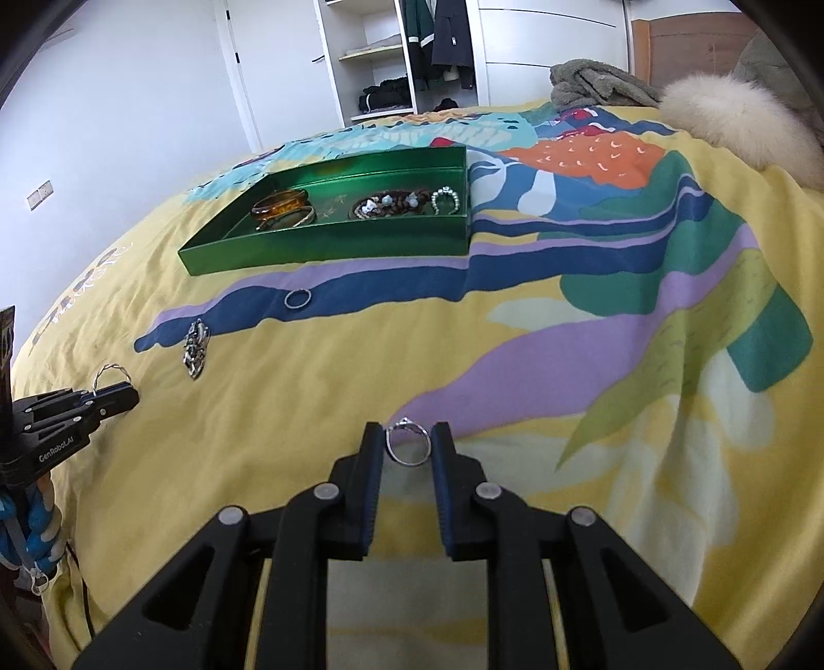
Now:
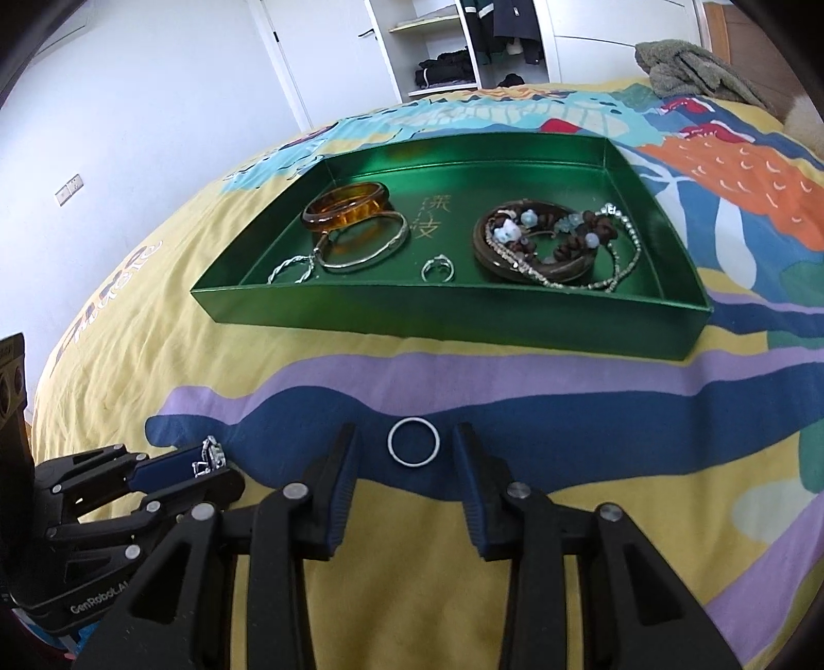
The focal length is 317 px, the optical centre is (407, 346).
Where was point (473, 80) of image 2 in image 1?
[409, 105]
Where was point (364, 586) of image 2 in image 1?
[263, 364]
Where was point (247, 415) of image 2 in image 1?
[210, 308]
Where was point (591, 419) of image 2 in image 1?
[392, 279]
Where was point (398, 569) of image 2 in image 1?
[282, 352]
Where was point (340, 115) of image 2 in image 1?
[286, 137]
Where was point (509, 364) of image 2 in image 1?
[353, 263]
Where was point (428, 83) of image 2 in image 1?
[369, 108]
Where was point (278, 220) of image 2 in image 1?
[234, 215]
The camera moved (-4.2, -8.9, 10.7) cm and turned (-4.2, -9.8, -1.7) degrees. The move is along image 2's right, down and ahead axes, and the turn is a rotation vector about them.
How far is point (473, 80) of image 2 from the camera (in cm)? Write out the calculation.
Same point in image 1: (409, 105)
Lens distortion: too large to triangulate
Depth ≈ 108.4 cm
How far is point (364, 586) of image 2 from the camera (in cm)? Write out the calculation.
Same point in image 1: (263, 364)
Lens distortion: too large to triangulate
Depth ≈ 8.7 cm
